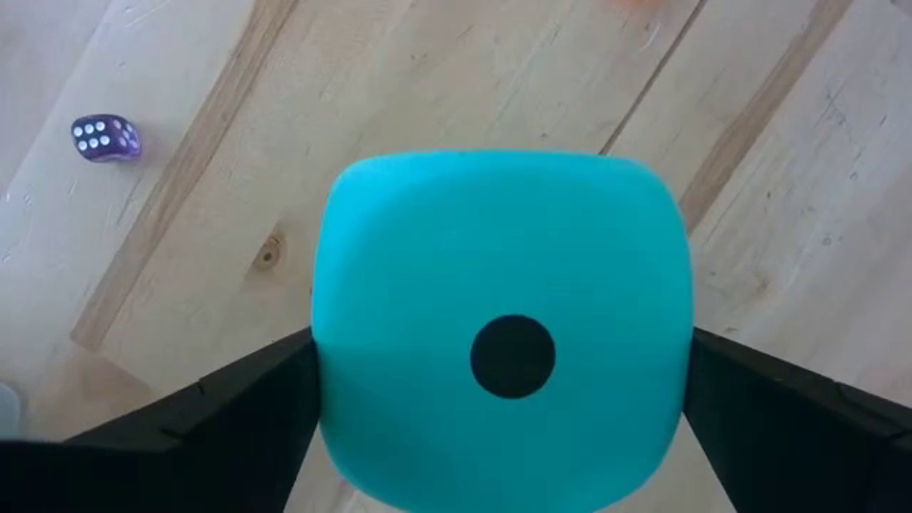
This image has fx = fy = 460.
Prompt: If this scene were split into depth-ordered layers for compositing, would the layer for the tiny purple die near 106,136 sit above the layer for the teal die near 502,321?
Response: no

Prompt: Which side of the photo, top or bottom, should a crop start from so that the tiny purple die near 106,136 disappears before the teal die near 502,321?
Response: top

Prompt: If the tiny purple die near 106,136 is dragged toward the teal die near 502,321, which side of the tiny purple die near 106,136 trails, right or left?
Response: left

Prompt: Should the operator aim the camera further right or left to frame the tiny purple die near 106,136 in the middle?
Response: left

Prompt: Which wording, farther from or closer to, turns 'the teal die near 502,321 is ___ the lens than the tiny purple die near 106,136' into an incorrect statement?
Response: farther from

